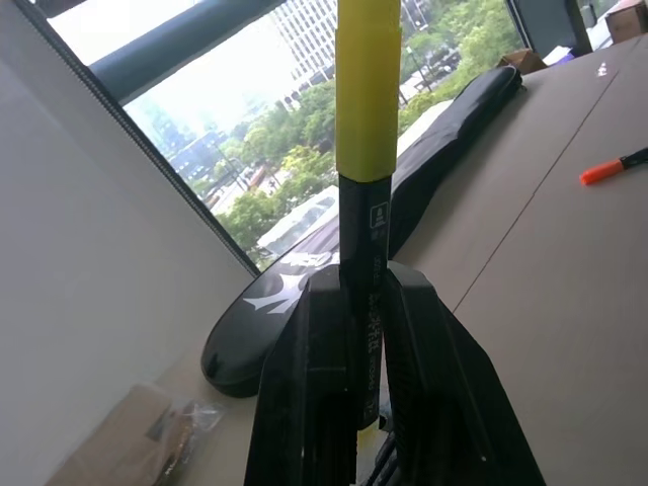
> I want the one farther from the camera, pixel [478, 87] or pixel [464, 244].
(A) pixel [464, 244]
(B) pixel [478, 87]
B
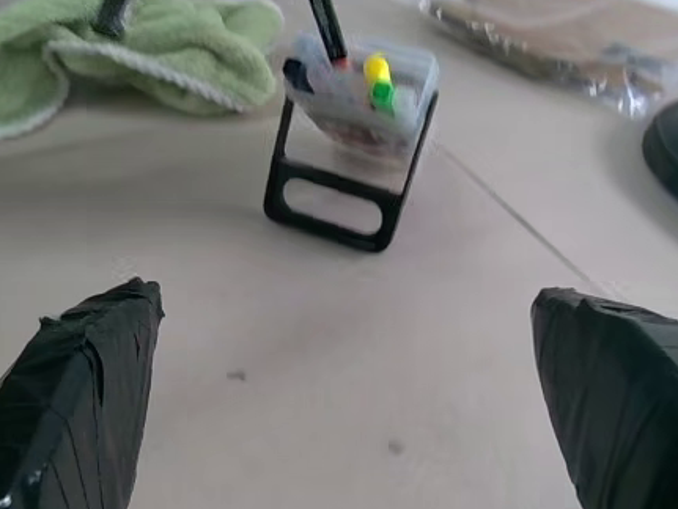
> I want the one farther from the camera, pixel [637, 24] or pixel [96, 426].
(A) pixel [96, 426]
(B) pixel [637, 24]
B
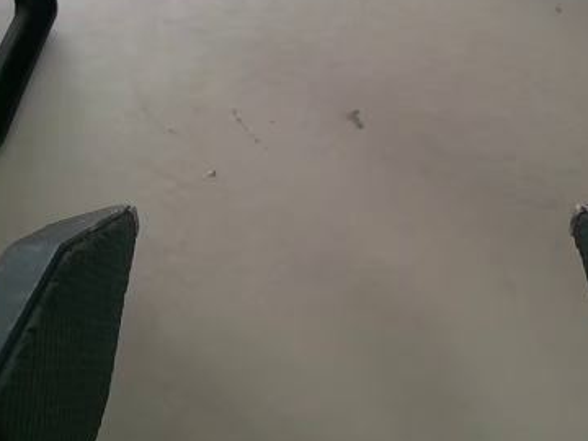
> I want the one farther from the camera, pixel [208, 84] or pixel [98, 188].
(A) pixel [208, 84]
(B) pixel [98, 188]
A
